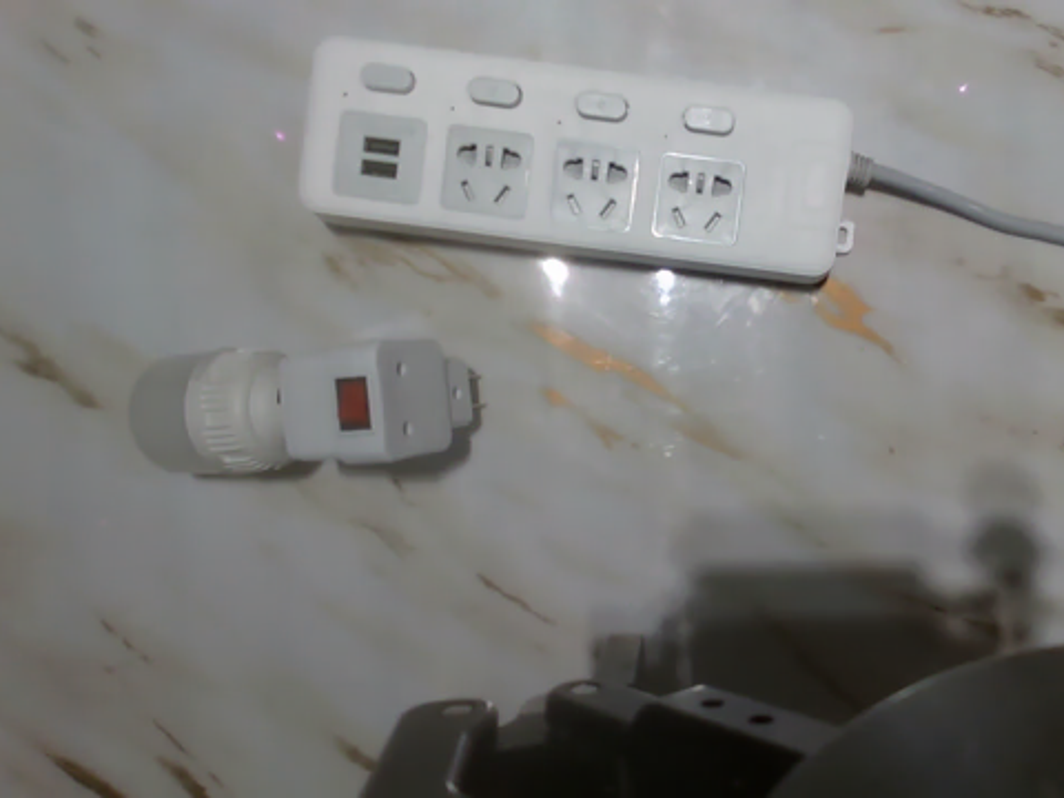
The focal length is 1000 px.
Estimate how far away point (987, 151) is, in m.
0.423
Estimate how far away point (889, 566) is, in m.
0.428
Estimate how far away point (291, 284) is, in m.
0.426
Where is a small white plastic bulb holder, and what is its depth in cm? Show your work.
Pixel: (240, 411)
Endpoints: (129, 416), (472, 399)
Apparent size = √((472 − 129)² + (416 − 399)²) = 343 px
Physical size ≈ 12.9 cm
Depth = focal length × physical size / apparent size = 1000 × 12.9 / 343 = 37.6 cm
